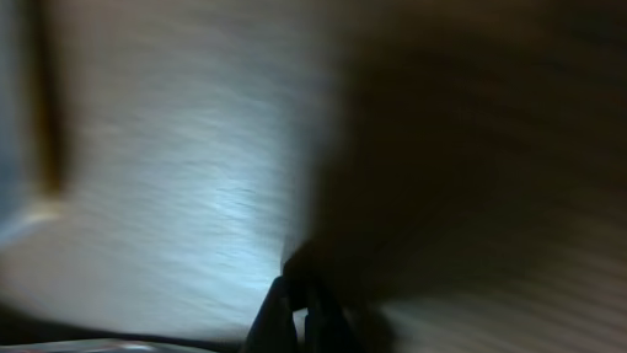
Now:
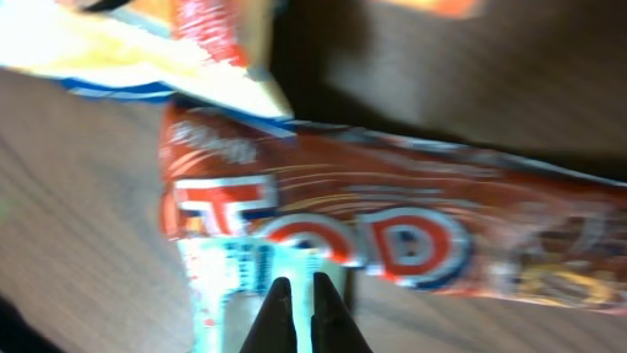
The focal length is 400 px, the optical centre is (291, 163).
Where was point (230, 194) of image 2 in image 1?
out of view
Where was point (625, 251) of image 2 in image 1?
out of view
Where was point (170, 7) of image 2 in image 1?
out of view
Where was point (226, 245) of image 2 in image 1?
out of view
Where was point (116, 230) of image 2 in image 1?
out of view
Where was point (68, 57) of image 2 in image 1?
out of view
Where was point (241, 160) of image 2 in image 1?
out of view
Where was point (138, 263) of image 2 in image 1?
out of view
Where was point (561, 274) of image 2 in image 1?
out of view
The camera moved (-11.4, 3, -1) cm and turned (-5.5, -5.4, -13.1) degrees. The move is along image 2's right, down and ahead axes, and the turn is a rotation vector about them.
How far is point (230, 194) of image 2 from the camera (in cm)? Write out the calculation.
Same point in image 1: out of view, so can't triangulate
Depth by eye ≈ 11.8 cm
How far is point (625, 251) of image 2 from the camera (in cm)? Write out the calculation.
Same point in image 1: out of view, so can't triangulate
Depth by eye ≈ 11.2 cm
